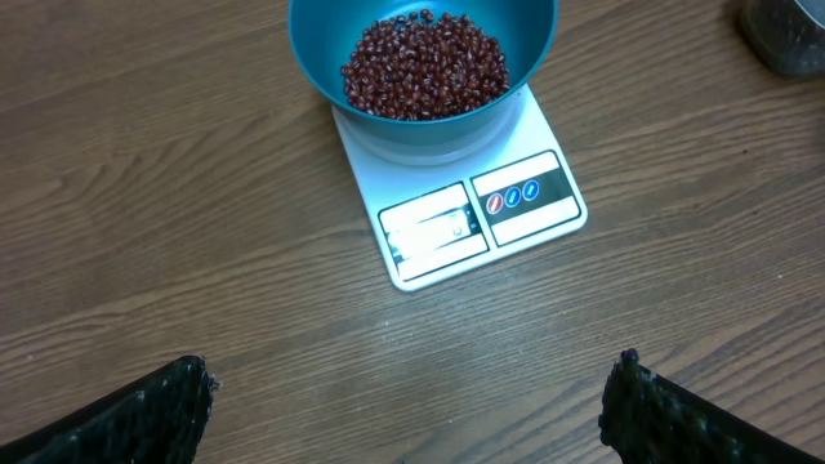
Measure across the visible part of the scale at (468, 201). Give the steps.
True size ≈ 15.2 cm
Opposite edges: (363, 203), (553, 136)
Size in the image = √((553 − 363)² + (203 − 136)²) = 201 px
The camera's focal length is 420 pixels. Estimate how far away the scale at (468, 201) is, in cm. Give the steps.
Depth = focal length × true size ÷ size in the image = 420 × 15.2 ÷ 201 = 31.8 cm
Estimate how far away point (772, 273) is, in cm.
30.1
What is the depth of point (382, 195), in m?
0.311
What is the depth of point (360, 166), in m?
0.318
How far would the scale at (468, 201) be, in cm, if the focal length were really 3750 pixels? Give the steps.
Depth = focal length × true size ÷ size in the image = 3750 × 15.2 ÷ 201 = 283.6 cm
